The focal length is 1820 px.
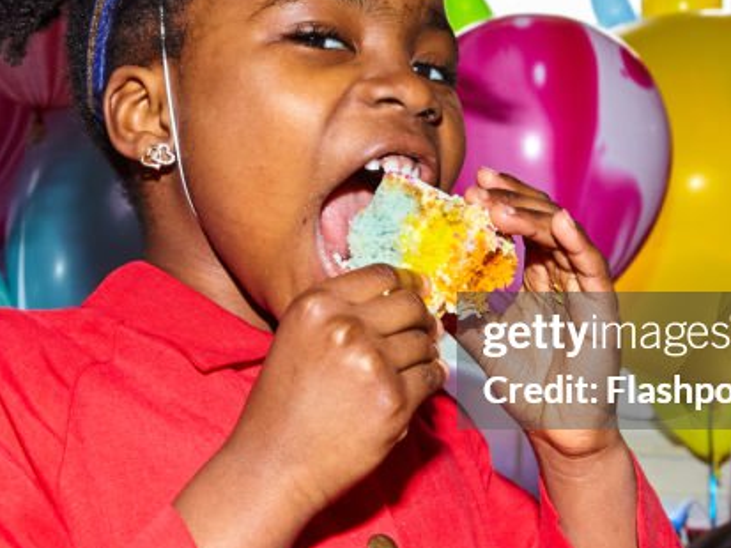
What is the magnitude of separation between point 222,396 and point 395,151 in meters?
0.20

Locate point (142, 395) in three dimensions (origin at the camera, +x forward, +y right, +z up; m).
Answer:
(1.19, -0.15, -0.08)

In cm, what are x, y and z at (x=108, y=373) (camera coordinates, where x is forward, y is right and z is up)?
(119, -17, -7)

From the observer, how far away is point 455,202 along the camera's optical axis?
1.17m

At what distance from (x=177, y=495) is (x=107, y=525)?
0.09 meters

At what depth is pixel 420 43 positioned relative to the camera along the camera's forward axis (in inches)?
48.4

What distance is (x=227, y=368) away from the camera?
1227mm

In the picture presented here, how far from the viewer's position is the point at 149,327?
124 cm

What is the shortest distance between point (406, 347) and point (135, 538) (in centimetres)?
19

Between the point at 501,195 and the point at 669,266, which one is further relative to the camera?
the point at 669,266

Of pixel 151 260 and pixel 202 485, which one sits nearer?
pixel 202 485

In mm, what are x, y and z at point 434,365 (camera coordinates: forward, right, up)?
(1077, 40, -53)

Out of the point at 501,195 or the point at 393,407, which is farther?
the point at 501,195

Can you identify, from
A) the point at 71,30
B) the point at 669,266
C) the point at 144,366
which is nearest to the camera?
the point at 144,366

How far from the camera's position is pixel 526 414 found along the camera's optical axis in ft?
4.11

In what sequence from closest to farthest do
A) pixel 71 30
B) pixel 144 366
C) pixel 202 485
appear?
pixel 202 485 < pixel 144 366 < pixel 71 30

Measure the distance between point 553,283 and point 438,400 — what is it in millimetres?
197

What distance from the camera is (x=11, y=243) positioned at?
8.61 feet

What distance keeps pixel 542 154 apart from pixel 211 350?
1.36 meters

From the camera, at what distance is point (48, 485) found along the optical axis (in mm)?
1134

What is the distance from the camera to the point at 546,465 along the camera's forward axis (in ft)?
4.12

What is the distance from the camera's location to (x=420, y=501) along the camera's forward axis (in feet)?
4.10
